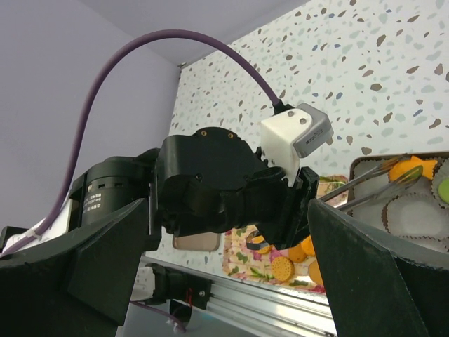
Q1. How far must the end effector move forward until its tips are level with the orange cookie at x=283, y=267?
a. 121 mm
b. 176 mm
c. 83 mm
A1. a

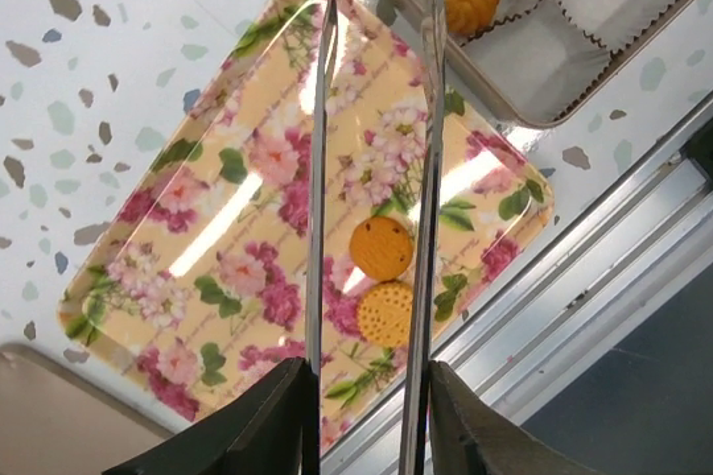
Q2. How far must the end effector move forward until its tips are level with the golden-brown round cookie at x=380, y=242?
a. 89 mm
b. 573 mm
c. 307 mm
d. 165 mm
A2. d

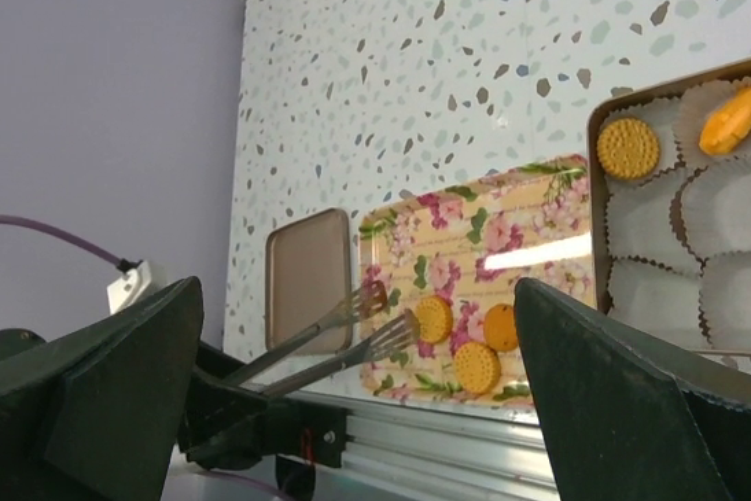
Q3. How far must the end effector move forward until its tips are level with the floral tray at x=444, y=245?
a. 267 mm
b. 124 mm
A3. a

